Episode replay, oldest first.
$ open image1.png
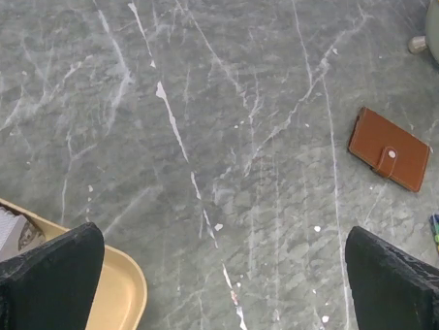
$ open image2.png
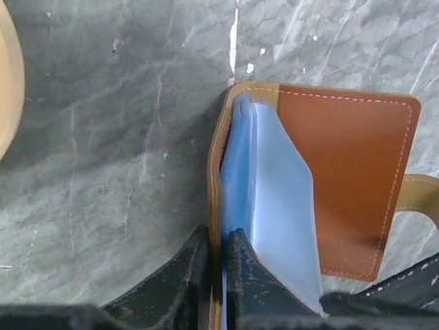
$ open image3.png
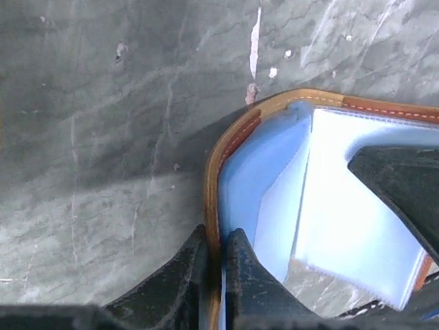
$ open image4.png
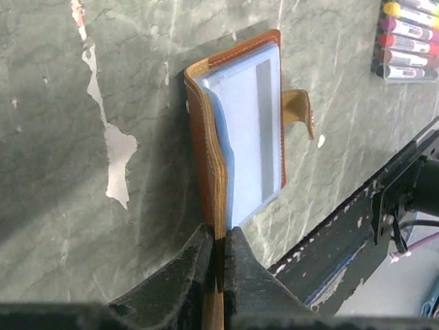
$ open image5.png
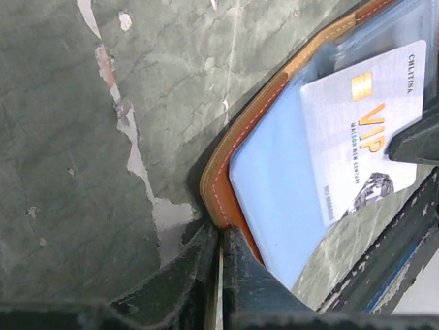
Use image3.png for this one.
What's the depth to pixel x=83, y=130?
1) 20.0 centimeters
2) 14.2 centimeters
2
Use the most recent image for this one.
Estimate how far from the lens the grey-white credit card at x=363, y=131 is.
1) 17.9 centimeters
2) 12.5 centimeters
1
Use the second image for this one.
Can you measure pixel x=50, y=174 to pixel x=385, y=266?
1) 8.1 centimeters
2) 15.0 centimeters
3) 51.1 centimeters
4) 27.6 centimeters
4
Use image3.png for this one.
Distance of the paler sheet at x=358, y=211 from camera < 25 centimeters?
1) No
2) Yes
2
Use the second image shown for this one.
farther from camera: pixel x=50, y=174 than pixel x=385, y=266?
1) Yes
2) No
2
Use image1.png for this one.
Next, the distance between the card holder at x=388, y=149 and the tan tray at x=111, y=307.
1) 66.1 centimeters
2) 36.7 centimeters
2
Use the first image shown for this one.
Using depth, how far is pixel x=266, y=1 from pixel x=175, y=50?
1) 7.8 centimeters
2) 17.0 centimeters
2
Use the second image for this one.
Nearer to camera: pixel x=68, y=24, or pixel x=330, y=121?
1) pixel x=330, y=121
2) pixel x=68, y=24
2
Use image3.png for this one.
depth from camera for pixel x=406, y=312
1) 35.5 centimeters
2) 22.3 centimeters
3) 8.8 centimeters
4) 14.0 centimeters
1
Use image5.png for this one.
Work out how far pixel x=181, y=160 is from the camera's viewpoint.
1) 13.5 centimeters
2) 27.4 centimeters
1
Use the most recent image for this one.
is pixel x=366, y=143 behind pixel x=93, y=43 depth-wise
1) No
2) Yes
2
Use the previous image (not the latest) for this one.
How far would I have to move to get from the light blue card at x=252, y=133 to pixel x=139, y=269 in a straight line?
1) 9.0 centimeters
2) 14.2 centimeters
1
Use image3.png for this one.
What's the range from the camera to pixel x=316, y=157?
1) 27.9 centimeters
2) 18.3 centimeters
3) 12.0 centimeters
2
